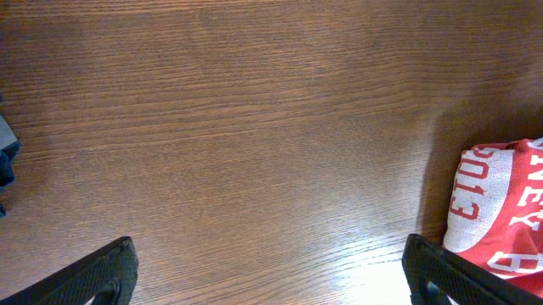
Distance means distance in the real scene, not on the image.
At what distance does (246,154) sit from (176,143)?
61 mm

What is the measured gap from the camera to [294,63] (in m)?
0.242

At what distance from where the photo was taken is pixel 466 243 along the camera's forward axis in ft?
0.897

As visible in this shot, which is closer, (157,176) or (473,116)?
(157,176)

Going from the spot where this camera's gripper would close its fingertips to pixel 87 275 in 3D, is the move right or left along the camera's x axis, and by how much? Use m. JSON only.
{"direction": "left", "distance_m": 0.047}

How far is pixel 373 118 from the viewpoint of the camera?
0.264m

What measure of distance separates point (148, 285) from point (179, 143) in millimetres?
132

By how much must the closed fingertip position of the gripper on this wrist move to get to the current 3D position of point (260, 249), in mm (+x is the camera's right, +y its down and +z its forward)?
(-10, 58, 167)

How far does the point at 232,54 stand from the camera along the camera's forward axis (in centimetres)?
23.1

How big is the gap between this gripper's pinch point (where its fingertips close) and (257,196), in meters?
0.159

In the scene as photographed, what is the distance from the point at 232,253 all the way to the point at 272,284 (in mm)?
53

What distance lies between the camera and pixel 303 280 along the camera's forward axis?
0.275 meters

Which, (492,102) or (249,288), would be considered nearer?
(249,288)

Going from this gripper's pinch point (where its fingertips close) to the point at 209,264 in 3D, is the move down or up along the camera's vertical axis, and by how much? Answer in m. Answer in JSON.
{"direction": "down", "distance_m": 0.070}

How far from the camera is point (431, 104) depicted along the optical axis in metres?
0.274

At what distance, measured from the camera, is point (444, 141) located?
0.928 ft

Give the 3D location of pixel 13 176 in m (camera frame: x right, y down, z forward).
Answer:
(-0.193, 0.017, 0.203)

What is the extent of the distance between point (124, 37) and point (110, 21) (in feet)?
0.048

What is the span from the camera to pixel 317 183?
26.3 centimetres

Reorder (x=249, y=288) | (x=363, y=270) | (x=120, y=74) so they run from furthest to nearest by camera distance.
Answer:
(x=363, y=270)
(x=249, y=288)
(x=120, y=74)

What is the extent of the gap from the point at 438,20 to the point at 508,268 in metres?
0.249

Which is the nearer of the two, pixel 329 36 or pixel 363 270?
pixel 329 36

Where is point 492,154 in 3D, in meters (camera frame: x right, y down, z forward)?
(0.211, 0.001, 0.261)

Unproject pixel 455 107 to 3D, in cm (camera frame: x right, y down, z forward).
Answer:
(18.7, -4.7, 28.0)

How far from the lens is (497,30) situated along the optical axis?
27.6 cm

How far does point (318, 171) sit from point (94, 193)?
19.5 centimetres

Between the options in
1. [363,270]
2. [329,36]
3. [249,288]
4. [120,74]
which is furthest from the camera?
[363,270]
